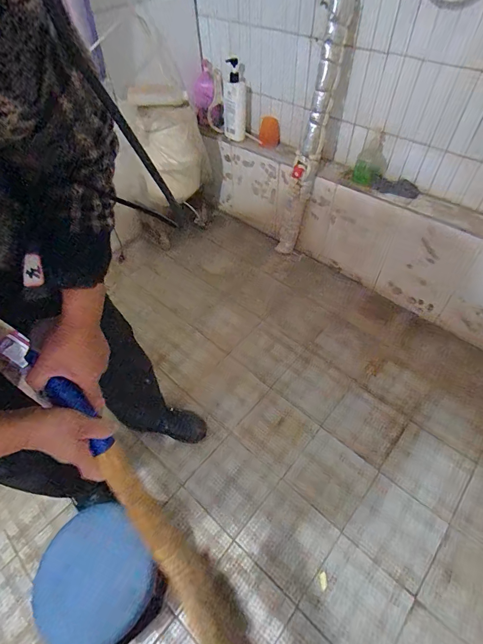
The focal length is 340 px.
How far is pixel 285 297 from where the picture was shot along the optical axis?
137.4 cm

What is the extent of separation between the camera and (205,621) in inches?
19.68

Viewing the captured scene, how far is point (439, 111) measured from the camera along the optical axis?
3.223 feet

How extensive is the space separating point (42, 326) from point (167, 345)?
825 mm

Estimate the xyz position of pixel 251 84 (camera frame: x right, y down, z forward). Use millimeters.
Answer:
(39, -911, 1301)

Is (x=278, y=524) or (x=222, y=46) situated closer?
(x=278, y=524)

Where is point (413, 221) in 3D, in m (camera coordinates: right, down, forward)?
(0.555, -0.325, 1.099)

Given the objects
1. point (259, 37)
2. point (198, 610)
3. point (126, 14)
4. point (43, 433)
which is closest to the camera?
point (43, 433)

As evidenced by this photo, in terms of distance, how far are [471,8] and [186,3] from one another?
3.085 feet

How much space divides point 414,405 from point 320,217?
2.500ft

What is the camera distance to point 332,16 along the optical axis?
90.4 cm

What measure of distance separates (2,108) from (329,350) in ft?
3.80

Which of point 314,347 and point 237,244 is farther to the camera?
point 237,244

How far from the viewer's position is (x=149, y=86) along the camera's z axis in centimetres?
113.5

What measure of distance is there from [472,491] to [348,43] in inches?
52.14

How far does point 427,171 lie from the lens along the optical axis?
3.559 feet

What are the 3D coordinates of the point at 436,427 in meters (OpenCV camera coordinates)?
(0.603, 0.325, 1.050)

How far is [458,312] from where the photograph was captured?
120.1 centimetres

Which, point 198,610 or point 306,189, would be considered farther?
point 306,189

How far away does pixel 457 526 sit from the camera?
2.907 feet

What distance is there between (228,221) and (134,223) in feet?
1.44

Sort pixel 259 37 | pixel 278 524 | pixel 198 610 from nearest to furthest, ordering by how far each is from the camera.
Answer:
pixel 198 610 → pixel 278 524 → pixel 259 37

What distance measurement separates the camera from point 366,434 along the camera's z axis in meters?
1.04
